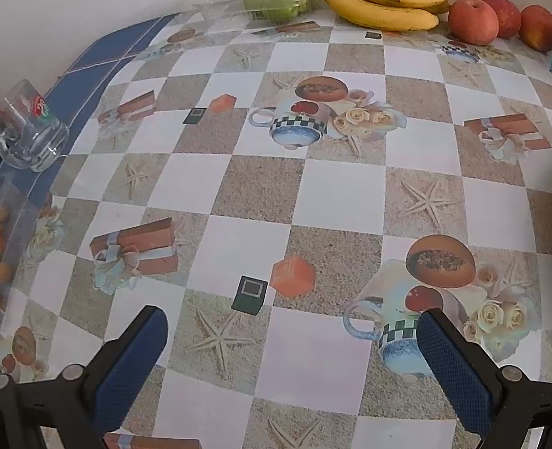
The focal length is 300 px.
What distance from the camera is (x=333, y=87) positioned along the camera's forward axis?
0.280 metres

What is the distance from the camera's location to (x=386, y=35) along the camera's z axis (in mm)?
311

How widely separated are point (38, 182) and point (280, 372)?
15.39 inches

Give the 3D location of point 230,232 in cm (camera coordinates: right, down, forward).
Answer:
(-3.4, 0.6, 22.6)

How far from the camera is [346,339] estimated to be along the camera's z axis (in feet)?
0.575

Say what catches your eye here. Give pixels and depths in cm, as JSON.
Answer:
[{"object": "checked tabletop", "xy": [285, 189], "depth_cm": 23.5}]

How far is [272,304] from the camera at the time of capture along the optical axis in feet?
0.639

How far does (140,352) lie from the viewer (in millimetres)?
85

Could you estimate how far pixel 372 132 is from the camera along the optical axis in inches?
9.67

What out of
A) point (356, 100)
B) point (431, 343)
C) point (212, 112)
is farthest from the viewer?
point (212, 112)

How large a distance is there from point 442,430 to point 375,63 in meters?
0.343

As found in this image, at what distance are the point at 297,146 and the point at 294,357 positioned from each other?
6.69 inches

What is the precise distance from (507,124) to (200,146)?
0.310m

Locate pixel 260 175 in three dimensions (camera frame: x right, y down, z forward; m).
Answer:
(-0.013, -0.041, 0.246)

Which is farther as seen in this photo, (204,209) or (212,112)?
(212,112)

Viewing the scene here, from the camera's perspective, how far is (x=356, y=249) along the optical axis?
202 mm

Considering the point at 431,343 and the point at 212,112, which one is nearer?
the point at 431,343

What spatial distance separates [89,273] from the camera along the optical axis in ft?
0.767
